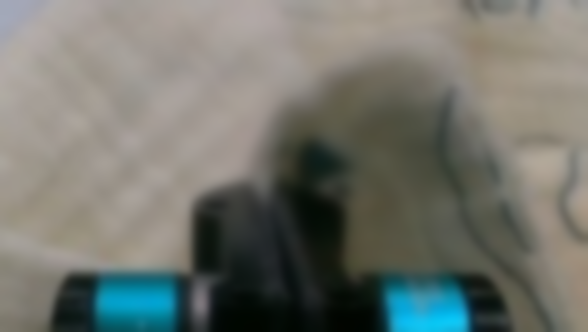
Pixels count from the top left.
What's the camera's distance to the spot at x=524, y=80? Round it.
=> 18 cm
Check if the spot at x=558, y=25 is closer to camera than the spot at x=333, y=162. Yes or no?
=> no
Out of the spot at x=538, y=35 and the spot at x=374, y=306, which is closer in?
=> the spot at x=374, y=306
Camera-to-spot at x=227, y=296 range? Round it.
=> 8 cm
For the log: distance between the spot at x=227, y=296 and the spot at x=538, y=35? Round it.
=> 13 cm
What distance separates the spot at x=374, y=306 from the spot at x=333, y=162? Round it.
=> 6 cm
